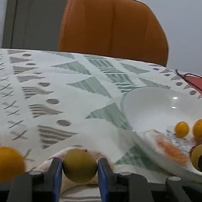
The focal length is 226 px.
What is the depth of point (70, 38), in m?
0.662
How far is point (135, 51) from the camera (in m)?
0.851
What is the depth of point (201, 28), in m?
1.002
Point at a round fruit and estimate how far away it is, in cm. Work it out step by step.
Position in the image: (80, 165)
Opposite edges: (79, 148), (79, 184)
Apparent span = 184 − 148 = 36 px
Physical span ≈ 2.4 cm
Distance = focal length × physical span / apparent span = 226 × 2.4 / 36 = 15.1 cm
